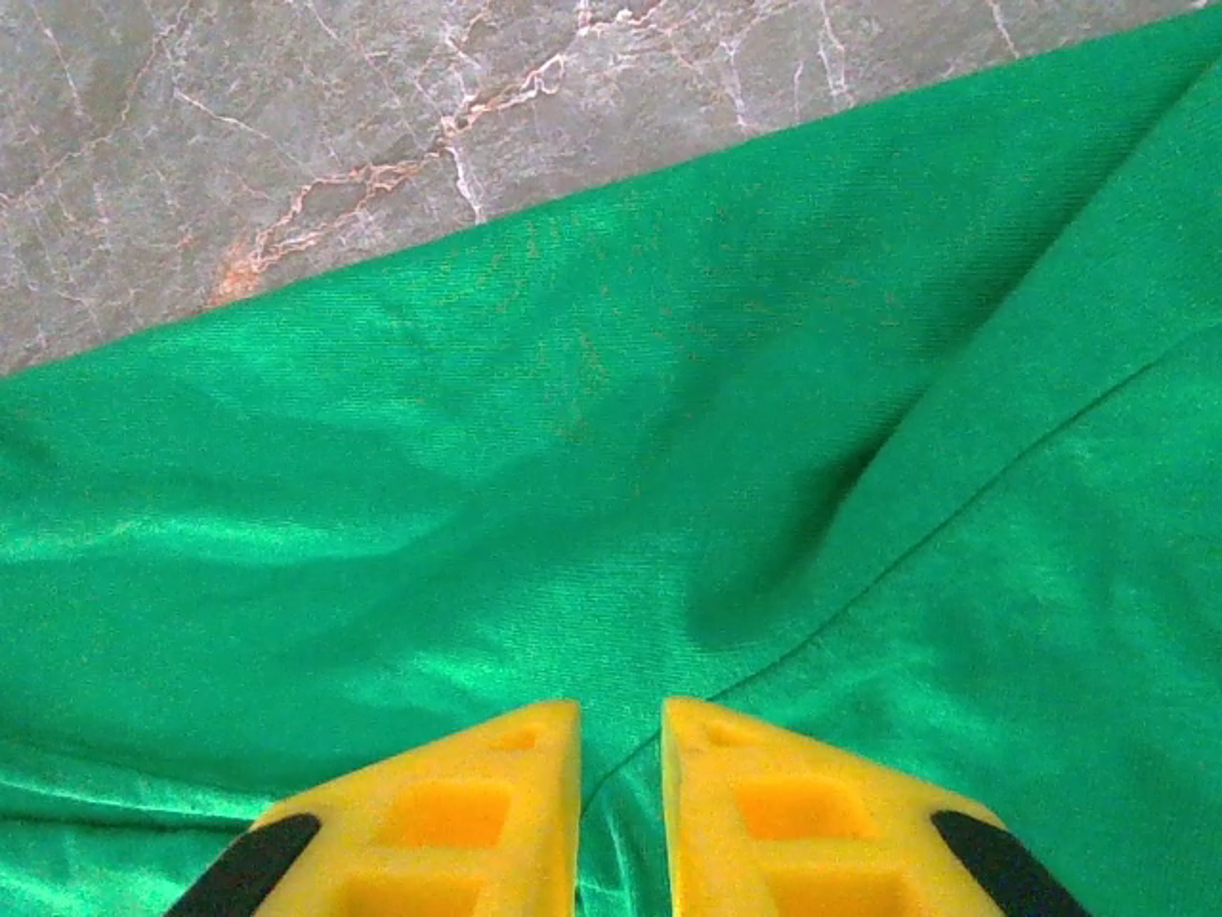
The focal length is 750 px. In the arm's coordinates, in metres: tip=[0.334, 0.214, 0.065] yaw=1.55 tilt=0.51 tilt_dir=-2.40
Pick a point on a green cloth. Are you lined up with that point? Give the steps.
Green cloth: pixel (816, 428)
Spot straight below the gripper: (695, 643)
Error right in the image ≈ 0.018 m
Error up in the image ≈ 0.036 m
Image right, in the arm's axes = (cos(yaw), sin(yaw)) = (cos(1.55), sin(1.55)) = (0.021, 1.000)
Image up, in the arm's axes = (-sin(yaw), cos(yaw)) = (-1.000, 0.021)
Move = error right · image right + error up · image up = 0.018 · (0.021, 1.000) + 0.036 · (-1.000, 0.021) = (-0.036, 0.019) m
Target = tip + move = (0.334, 0.214) + (-0.036, 0.019) = (0.298, 0.233) m
Distance to move = √((-0.036)² + 0.019²) = 0.041 m
Lined up (within 0.02 m)? 0.041 ≥ 0.02, so no
